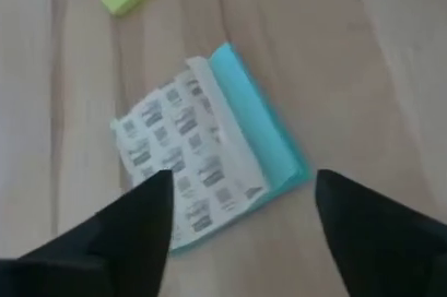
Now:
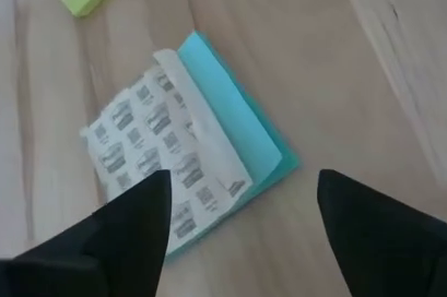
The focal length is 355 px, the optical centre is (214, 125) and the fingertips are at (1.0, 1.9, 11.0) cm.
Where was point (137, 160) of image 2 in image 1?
[162, 157]
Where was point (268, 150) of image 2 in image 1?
[285, 160]
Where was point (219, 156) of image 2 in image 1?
[239, 161]
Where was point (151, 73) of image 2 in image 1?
[182, 78]
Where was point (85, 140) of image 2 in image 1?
[114, 132]
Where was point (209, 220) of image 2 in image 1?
[224, 218]
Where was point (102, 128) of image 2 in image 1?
[131, 123]
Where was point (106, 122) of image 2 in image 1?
[135, 118]
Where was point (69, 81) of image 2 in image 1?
[102, 75]
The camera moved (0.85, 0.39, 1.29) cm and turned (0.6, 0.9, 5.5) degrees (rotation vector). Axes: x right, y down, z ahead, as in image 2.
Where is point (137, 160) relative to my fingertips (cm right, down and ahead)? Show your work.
Match in image 1: (162, 157)
Lens distortion: small
With the camera's turn undone = (162, 157) rotated by (-0.6, -0.9, -5.5) degrees = (160, 166)
Disparity in x = 160 - 137 = 23 px
Pixels from centre = 160 - 214 = -54 px
Depth = (focal length * move right - pixels from centre * move ahead) / disparity = (355 * 0.85 - (-54) * 1.29) / 23 = (301.75 - (-69.66)) / 23 = 371.41 / 23 = 16.1 cm
Right of the camera = (x - centre x) * depth / focal length = (137 - 214) * 16.1 / 355 = -3.5 cm
Down from the camera = (y - centre y) * depth / focal length = (160 - 125) * 16.1 / 355 = 1.6 cm
Offset = (right, down, depth) - fingertips = (-3.5, 1.6, 16.1) - (1.0, 1.9, 11.0) = (-4.5, -0.3, 5.1) cm
Between the fingers? no
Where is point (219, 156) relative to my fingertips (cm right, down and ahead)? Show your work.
Match in image 1: (239, 161)
Lens distortion: small
With the camera's turn undone = (239, 161) rotated by (-0.6, -0.9, -5.5) degrees = (237, 162)
Disparity in x = 237 - 219 = 18 px
Pixels from centre = 237 - 214 = 23 px
Depth = (focal length * move right - pixels from centre * move ahead) / disparity = (355 * 0.85 - 23 * 1.29) / 18 = (301.75 - 29.67) / 18 = 272.08 / 18 = 15.1 cm
Right of the camera = (x - centre x) * depth / focal length = (219 - 214) * 15.1 / 355 = 0.2 cm
Down from the camera = (y - centre y) * depth / focal length = (156 - 125) * 15.1 / 355 = 1.3 cm
Offset = (right, down, depth) - fingertips = (0.2, 1.3, 15.1) - (1.0, 1.9, 11.0) = (-0.8, -0.6, 4.1) cm
Between the fingers? no
